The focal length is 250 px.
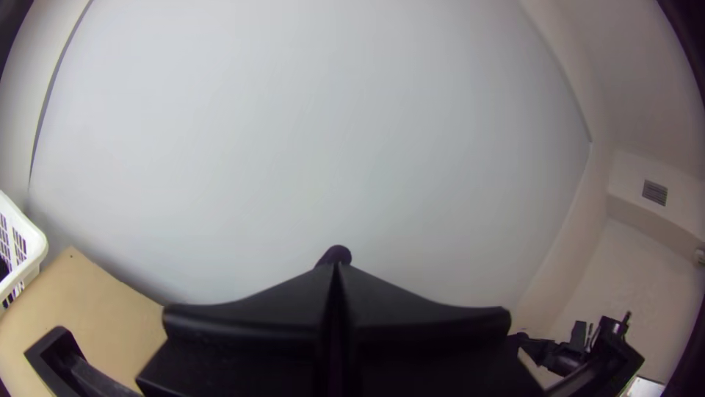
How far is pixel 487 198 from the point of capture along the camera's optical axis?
2.073ft

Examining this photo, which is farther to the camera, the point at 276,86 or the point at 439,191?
the point at 439,191

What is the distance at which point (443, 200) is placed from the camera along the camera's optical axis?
0.59 m

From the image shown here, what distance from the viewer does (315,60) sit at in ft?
1.41

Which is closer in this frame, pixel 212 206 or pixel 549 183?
pixel 212 206

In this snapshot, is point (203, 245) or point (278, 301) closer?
point (278, 301)

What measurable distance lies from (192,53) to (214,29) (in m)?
0.06

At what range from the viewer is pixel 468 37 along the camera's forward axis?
466 millimetres

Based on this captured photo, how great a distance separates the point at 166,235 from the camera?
460 mm

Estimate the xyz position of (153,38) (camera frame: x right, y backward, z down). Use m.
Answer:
(-0.381, -0.341, -0.345)

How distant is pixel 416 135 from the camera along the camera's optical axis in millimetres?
523

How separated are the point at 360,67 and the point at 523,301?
3.952 ft

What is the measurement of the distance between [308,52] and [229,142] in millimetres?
231

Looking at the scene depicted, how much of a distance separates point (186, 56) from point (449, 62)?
574 millimetres

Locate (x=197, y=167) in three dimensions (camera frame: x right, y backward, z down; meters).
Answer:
(-0.269, -0.444, -0.071)

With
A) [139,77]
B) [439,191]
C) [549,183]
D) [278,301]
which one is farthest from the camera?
[549,183]

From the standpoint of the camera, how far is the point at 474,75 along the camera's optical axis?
50.5 cm

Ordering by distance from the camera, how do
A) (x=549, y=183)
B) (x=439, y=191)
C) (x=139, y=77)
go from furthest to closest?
(x=549, y=183) > (x=439, y=191) > (x=139, y=77)

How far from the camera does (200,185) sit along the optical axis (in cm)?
45.4

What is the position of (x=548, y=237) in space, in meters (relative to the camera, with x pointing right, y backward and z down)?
(0.945, -0.813, 0.149)

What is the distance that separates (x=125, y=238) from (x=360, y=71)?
0.64 m

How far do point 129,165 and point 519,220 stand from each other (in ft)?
3.70

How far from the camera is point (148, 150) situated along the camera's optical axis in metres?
0.41
